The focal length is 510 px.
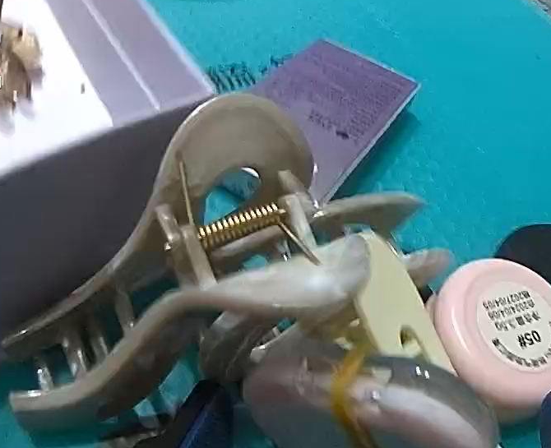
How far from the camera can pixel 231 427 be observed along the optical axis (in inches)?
4.37

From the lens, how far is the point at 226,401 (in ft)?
0.36

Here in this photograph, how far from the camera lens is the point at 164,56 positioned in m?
0.12

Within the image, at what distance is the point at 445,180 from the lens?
0.19 metres

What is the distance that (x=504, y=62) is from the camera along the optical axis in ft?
0.88

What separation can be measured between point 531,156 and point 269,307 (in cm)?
18.5

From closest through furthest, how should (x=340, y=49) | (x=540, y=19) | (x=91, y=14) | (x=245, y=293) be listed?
(x=245, y=293) < (x=91, y=14) < (x=340, y=49) < (x=540, y=19)

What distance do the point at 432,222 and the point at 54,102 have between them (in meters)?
0.15

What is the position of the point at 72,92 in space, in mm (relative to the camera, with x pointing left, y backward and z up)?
(82, -184, 52)

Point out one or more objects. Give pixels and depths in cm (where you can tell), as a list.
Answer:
- yellow band [364, 441]
- pink round compact [507, 333]: 12.6 cm

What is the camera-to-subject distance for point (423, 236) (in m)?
0.17

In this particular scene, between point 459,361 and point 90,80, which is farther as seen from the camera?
point 90,80

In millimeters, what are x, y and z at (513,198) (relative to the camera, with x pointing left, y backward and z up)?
(-99, -194, 12)

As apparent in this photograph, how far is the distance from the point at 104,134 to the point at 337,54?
135mm

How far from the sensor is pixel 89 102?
0.18 meters

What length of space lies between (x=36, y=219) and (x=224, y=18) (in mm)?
175

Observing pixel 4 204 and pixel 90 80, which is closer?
pixel 4 204

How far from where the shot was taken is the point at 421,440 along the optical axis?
0.260ft
